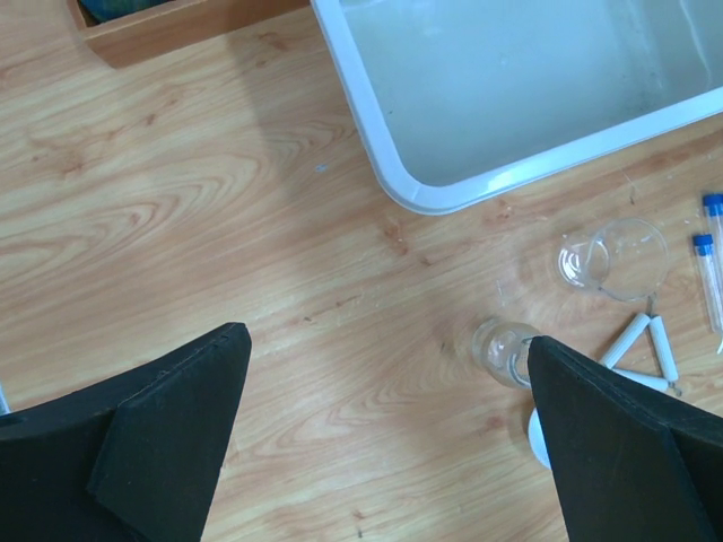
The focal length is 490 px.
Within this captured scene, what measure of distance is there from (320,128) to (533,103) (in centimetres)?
17.3

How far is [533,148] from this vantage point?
15.25 inches

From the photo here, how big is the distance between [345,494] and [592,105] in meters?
0.372

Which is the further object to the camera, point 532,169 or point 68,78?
point 68,78

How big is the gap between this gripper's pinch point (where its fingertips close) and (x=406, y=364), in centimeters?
24.5

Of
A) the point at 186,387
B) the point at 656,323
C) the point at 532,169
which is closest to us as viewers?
the point at 186,387

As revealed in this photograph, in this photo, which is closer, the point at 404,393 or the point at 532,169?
the point at 532,169

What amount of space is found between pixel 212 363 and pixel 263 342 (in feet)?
0.875

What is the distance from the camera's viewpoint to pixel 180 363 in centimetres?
11.0

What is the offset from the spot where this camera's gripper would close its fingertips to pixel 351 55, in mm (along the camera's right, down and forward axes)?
(-12, -127, 94)

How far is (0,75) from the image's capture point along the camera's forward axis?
0.384 meters

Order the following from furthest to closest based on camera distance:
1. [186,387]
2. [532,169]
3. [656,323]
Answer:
[656,323] → [532,169] → [186,387]

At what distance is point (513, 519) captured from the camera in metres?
0.385

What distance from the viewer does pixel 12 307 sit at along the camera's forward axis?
1.254 ft

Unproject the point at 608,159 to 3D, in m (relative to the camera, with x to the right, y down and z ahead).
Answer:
(0.204, -0.092, 0.391)

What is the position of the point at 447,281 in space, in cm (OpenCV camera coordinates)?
(6.9, 0.9, 38.7)

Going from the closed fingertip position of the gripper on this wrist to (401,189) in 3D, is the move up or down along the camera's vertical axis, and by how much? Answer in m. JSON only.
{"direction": "up", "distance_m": 0.061}

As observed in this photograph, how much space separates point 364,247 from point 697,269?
0.279 m

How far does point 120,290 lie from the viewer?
38.4 centimetres

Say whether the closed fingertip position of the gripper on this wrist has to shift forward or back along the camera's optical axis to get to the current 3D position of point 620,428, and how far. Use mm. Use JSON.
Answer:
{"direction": "back", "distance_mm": 65}

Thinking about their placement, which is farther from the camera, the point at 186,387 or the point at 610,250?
the point at 610,250

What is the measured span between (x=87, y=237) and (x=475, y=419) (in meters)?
0.334

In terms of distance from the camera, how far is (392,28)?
387 millimetres

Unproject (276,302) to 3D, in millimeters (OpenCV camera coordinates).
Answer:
(-66, 24, 385)

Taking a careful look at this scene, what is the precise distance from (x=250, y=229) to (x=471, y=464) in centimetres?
25.7

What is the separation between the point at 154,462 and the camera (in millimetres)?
94

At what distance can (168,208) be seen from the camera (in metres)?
0.385
